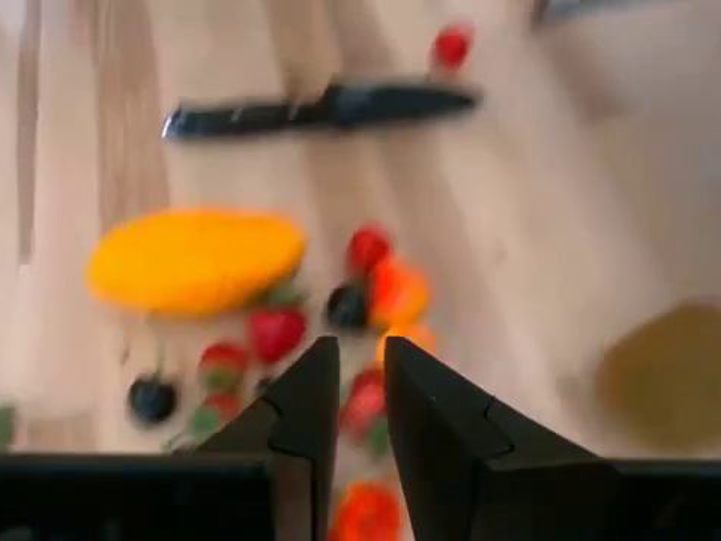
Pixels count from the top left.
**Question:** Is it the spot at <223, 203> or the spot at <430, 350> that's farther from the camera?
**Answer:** The spot at <223, 203>

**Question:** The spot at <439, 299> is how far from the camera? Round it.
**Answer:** About 11 inches

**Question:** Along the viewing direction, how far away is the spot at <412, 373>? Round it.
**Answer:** About 3 inches

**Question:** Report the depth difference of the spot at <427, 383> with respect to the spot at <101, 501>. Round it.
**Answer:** About 2 inches

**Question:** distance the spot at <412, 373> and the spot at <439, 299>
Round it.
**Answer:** About 8 inches

